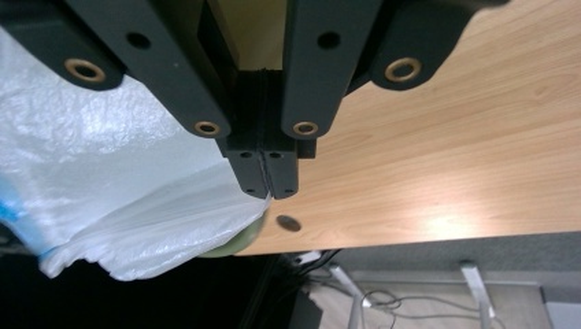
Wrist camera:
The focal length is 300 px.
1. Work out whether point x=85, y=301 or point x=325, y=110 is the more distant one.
Point x=85, y=301
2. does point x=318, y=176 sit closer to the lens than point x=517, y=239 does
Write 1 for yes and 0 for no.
1
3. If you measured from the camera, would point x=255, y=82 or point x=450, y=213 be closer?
Point x=255, y=82
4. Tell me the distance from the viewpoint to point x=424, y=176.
~0.360 meters
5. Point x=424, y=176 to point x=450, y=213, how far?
~0.075 meters
